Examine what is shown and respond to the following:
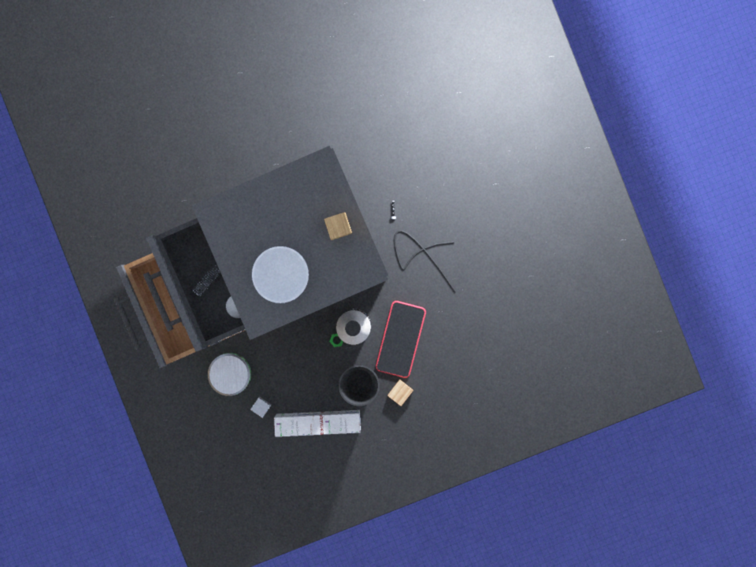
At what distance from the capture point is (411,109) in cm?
329.7

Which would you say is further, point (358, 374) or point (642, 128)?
point (642, 128)

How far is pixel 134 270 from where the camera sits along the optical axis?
3139mm

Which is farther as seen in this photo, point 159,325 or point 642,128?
point 642,128

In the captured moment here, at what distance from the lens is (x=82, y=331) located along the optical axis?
13.685 ft

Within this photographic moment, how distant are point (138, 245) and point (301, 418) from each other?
488 millimetres

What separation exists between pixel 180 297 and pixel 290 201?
0.25 m

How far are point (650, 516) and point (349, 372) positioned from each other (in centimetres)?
127.3

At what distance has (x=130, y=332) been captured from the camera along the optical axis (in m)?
3.11

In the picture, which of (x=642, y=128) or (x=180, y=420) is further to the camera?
(x=642, y=128)

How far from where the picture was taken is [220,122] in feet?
10.82

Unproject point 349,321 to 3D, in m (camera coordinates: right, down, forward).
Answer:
(-0.055, 0.073, 3.095)

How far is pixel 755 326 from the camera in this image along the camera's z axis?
13.681ft

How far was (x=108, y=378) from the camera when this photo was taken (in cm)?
417.2

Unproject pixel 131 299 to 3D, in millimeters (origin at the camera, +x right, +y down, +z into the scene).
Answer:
(-465, 31, 3067)

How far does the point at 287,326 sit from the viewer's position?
3.30 metres

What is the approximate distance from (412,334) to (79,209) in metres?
0.72
